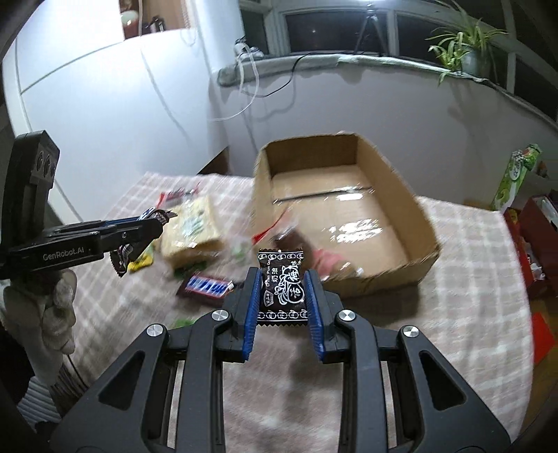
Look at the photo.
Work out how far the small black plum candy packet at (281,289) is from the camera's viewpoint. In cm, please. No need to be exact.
11 centimetres.
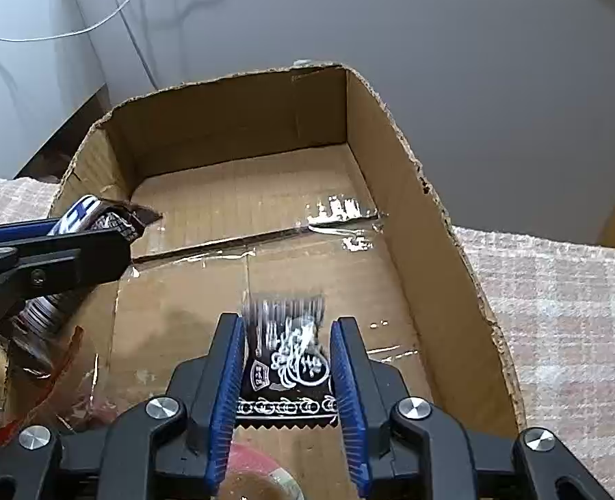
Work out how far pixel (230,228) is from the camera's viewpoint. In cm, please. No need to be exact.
24 centimetres.
